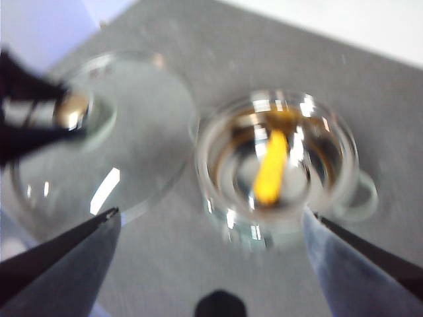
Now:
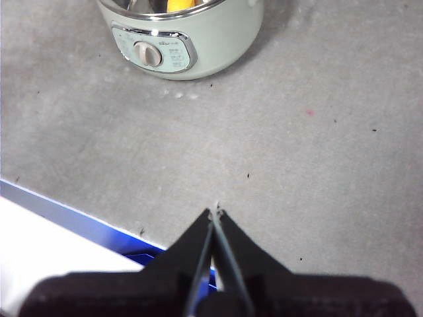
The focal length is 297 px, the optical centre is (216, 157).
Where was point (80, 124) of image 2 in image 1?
[154, 256]
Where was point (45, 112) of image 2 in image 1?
[127, 233]
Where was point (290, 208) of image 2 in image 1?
out of view
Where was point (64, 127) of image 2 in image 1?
[139, 254]
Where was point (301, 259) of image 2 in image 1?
out of view
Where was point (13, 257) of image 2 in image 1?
out of view
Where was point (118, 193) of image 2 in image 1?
out of view
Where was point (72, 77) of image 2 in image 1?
[156, 203]
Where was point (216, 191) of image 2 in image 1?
out of view
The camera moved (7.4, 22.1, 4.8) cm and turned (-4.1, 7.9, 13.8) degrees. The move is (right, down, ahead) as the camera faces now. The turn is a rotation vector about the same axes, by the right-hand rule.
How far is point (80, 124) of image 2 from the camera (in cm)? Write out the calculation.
Match in image 1: (154, 256)
Lens distortion: small
With the camera's turn undone = (154, 256) rotated by (4.1, -7.9, -13.8) degrees = (136, 253)
Shift in y = 253 - 124 = 129 px
Pixels from centre = 253 - 157 = 96 px
Depth = (focal length · move down - pixels from centre · move ahead) / shift = (297 · 22.1 - 96 · 4.8) / 129 = (6563.7 - 460.8) / 129 = 6102.9 / 129 = 47.3 cm
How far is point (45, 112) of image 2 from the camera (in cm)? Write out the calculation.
Match in image 1: (127, 233)
Lens distortion: small
With the camera's turn undone = (127, 233) rotated by (4.1, -7.9, -13.8) degrees = (102, 238)
Shift in y = 238 - 112 = 126 px
Pixels from centre = 238 - 157 = 81 px
Depth = (focal length · move down - pixels from centre · move ahead) / shift = (297 · 22.1 - 81 · 4.8) / 126 = (6563.7 - 388.8) / 126 = 6174.9 / 126 = 49.0 cm
